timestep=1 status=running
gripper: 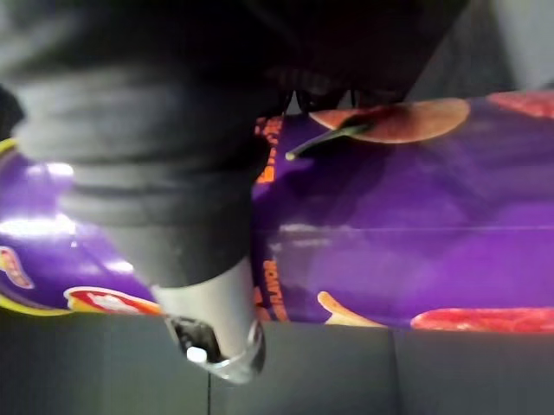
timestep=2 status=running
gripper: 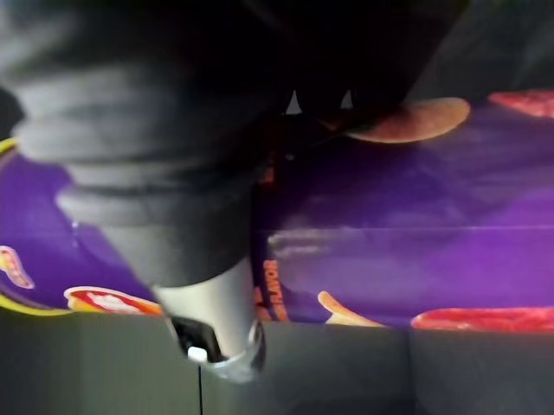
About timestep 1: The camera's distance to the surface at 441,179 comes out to 7.0 cm.
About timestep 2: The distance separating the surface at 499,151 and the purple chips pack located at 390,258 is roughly 3.8 cm.
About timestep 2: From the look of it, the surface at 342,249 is 7.2 cm from the camera.
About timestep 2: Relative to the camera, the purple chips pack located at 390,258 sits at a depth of 7.0 cm.
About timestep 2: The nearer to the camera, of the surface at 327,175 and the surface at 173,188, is the surface at 173,188.
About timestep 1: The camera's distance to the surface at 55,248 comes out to 9.2 cm.
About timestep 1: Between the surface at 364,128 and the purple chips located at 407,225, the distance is 3.3 cm.
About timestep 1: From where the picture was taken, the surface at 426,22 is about 7.1 cm away.
